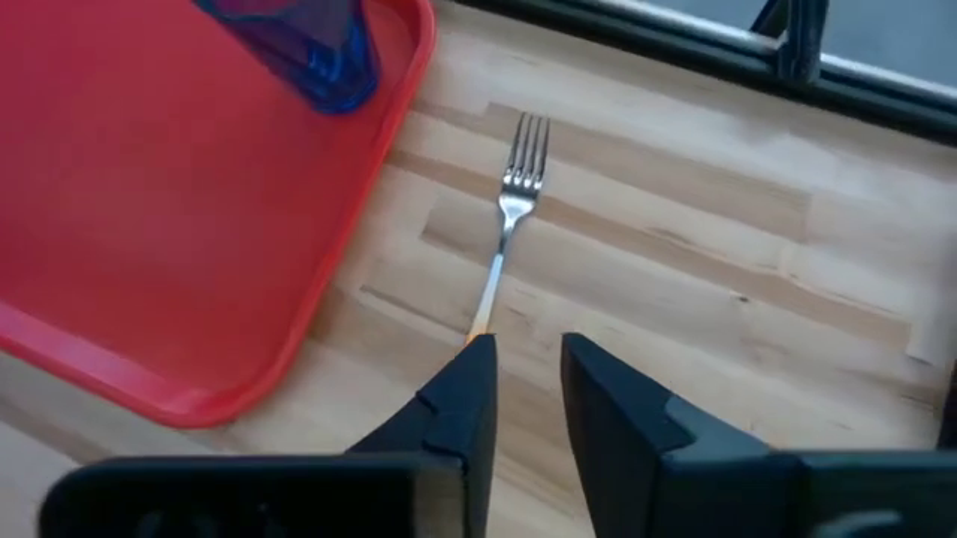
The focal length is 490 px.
(1) What advance is still needed to bring the fingertips level with the handle at (482, 317)? (Unit: inches) No need to be exact. Return JSON.
Solution: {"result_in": 7}
(2) Tell me whether the handle at (482, 317) sits left of the fingers. Return JSON.
Solution: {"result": true}
